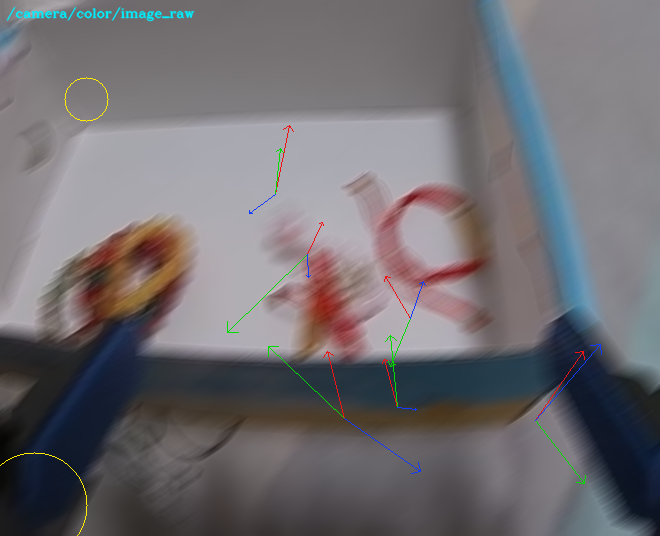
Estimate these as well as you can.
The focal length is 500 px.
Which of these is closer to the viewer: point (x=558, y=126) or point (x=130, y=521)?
Looks like point (x=558, y=126).

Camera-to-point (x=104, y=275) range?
About 28.9 cm from the camera.

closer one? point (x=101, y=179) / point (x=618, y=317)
Point (x=618, y=317), I think.

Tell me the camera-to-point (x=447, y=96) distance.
I'd estimate 33.3 cm.

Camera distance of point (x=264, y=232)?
Its depth is about 31.2 cm.

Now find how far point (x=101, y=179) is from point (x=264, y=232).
I get 14.9 cm.

